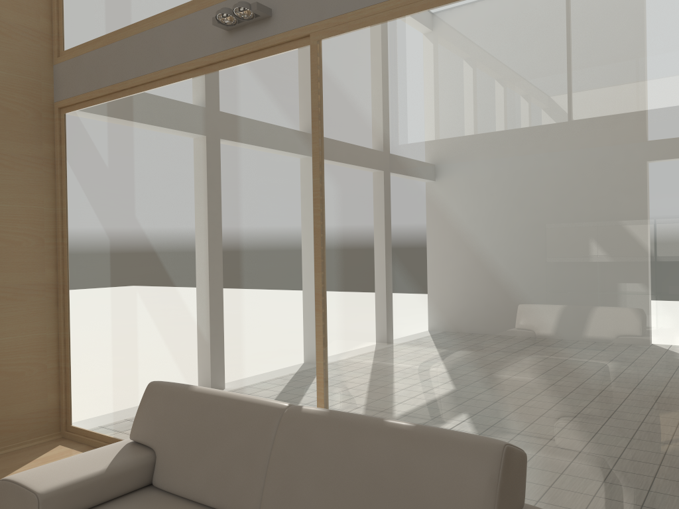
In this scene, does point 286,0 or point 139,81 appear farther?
point 139,81

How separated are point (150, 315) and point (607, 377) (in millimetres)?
2958

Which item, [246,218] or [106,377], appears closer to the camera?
[246,218]

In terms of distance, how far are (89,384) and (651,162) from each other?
4.12 metres

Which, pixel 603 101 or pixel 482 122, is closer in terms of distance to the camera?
pixel 603 101

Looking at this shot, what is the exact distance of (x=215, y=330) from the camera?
147 inches

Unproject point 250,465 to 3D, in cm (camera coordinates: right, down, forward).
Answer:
(-35, 82, 228)

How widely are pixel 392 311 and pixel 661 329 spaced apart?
119cm

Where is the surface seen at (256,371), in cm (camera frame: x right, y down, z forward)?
(-49, 70, 352)

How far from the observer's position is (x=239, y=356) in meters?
3.61

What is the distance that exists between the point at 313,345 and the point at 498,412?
1.09 meters

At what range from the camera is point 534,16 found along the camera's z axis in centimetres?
252

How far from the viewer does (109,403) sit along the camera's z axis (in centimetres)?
440

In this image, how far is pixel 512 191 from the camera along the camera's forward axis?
258 cm

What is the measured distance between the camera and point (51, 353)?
4696mm

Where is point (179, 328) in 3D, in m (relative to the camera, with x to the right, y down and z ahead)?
(-1.07, 0.49, 3.93)

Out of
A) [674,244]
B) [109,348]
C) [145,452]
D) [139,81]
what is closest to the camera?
[674,244]

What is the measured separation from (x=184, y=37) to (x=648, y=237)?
9.88ft

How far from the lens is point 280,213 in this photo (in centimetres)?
340

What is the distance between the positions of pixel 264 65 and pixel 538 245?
192 centimetres

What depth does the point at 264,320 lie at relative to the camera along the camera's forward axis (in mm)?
3481

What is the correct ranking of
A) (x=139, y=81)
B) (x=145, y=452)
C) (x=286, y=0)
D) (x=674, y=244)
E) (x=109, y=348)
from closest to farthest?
(x=674, y=244), (x=145, y=452), (x=286, y=0), (x=139, y=81), (x=109, y=348)

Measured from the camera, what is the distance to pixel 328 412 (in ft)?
7.30
